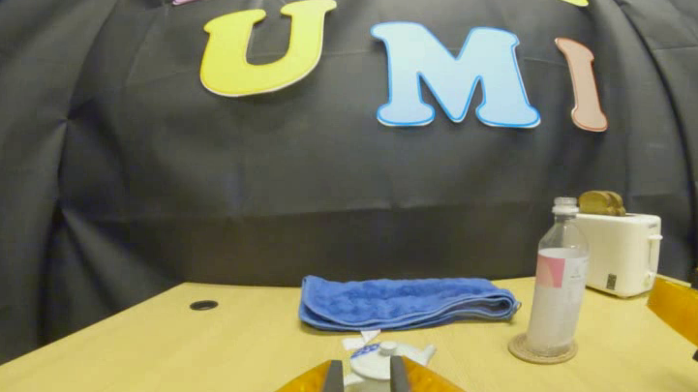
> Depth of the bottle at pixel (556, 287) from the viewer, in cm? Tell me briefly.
Roughly 26.2 cm from the viewpoint.
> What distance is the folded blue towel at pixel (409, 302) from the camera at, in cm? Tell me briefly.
46.6 cm from the camera.
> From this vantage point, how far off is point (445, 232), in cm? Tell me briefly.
Roughly 63.5 cm from the viewpoint.
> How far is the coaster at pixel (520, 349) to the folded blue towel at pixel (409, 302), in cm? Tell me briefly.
~20.6 cm
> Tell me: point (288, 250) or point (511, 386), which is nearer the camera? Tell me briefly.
That would be point (511, 386).
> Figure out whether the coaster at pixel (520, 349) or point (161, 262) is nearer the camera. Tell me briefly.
The coaster at pixel (520, 349) is closer to the camera.
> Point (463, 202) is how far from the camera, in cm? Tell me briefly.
Around 62.9 cm.
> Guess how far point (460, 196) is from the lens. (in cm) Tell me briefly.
It's 62.9 cm away.
